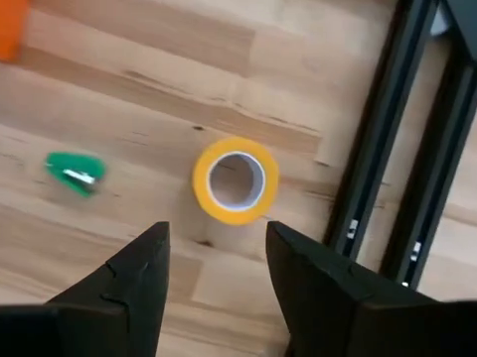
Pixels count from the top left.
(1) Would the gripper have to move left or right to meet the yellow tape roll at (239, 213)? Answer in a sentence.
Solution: With the gripper as reference, the yellow tape roll sits to the right.
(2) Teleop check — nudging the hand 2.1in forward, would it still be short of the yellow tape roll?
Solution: yes
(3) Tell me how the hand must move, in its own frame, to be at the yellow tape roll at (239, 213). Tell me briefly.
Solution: Move 0.9in right, 1.9in down and 4.4in forward.
